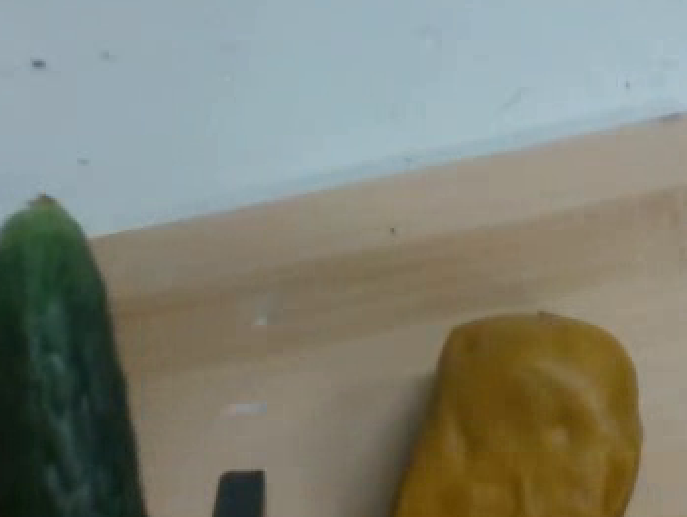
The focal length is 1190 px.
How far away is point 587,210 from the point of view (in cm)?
29.9

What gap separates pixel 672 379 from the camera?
289mm

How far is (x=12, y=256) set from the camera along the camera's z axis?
0.275 meters

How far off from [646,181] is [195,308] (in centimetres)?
11.7

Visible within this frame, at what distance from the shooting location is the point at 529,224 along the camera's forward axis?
0.978ft

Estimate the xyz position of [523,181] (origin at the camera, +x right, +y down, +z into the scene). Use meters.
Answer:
(0.045, -0.019, 0.301)

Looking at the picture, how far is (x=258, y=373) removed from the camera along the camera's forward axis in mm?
291

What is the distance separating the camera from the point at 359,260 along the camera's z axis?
29.7cm

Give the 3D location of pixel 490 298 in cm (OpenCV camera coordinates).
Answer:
(3.6, 1.0, 29.4)

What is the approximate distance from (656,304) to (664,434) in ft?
0.104

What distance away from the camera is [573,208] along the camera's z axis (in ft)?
0.980

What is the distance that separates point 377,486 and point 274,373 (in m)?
0.037

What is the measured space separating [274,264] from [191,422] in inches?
1.74

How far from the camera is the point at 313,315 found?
29.4cm

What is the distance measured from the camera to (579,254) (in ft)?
0.971

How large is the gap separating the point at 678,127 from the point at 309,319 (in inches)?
4.11

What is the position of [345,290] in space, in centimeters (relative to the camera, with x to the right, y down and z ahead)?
(0.0, 0.8, 29.6)

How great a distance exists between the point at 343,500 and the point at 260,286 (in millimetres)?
56
